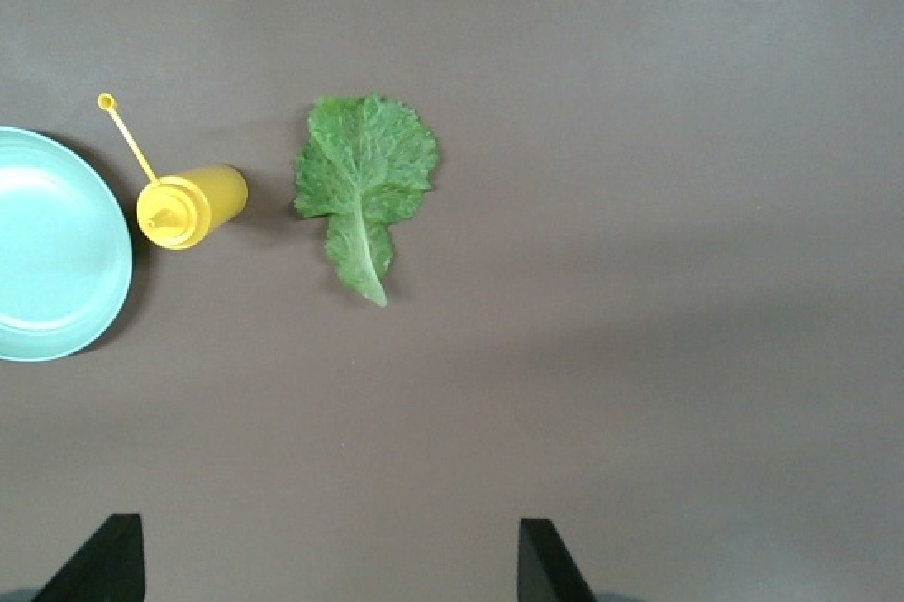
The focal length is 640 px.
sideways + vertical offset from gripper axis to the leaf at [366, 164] 3 mm right, 128 mm up
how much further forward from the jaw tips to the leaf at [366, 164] 378 mm
